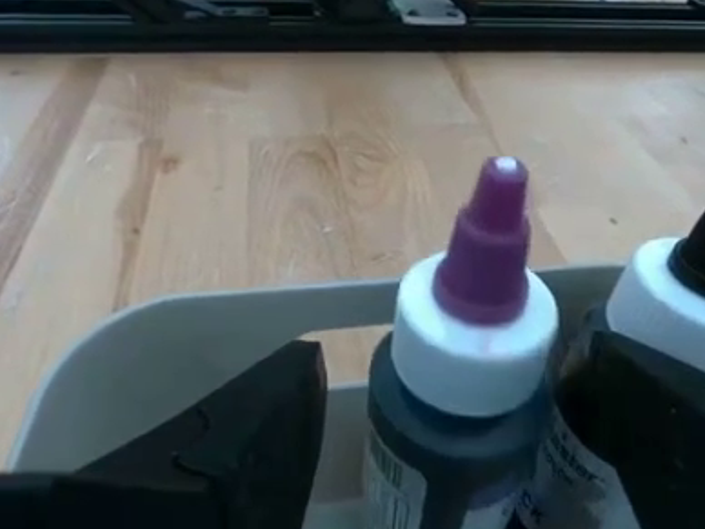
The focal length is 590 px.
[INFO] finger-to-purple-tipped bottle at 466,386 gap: 2.0 cm
